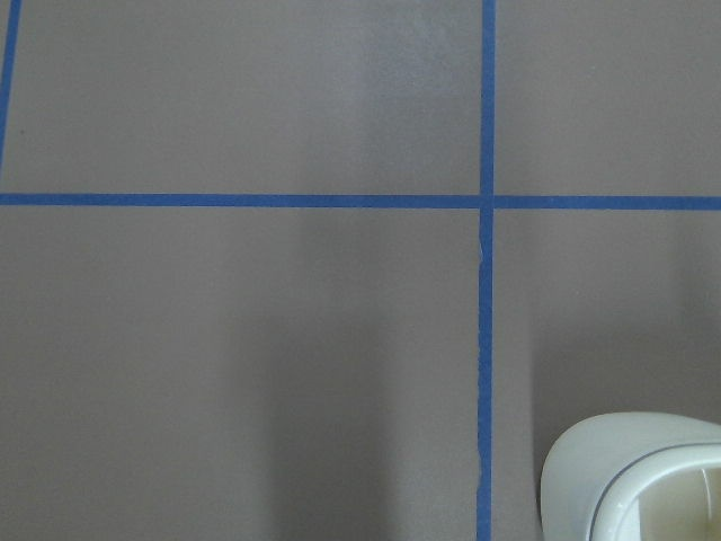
Looking through the camera, the surface at (215,18) is about 0.428 meters away.
The surface at (1,260) sits 0.425 meters from the camera.
The distance between the lens and the surface at (586,307) is 0.376 meters.
From the viewpoint of this photo, the surface at (361,278) is 0.394 meters away.
The picture puts the surface at (427,362) at a depth of 0.383 meters.
A string stretched from the surface at (427,362) to the surface at (119,312) would measure 0.243 meters.
